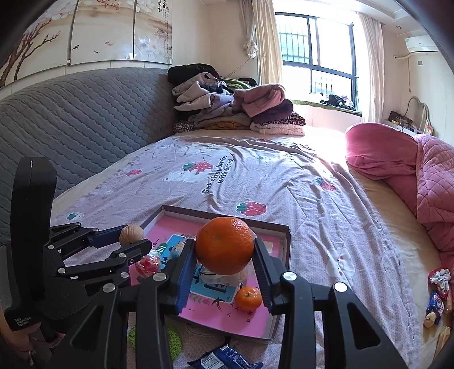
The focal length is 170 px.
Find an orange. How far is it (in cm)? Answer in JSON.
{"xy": [224, 245], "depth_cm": 10.1}
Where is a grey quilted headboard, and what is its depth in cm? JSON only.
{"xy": [111, 114], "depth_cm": 73.1}
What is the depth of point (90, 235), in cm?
14.5
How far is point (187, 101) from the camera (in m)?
1.147
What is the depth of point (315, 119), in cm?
222.8
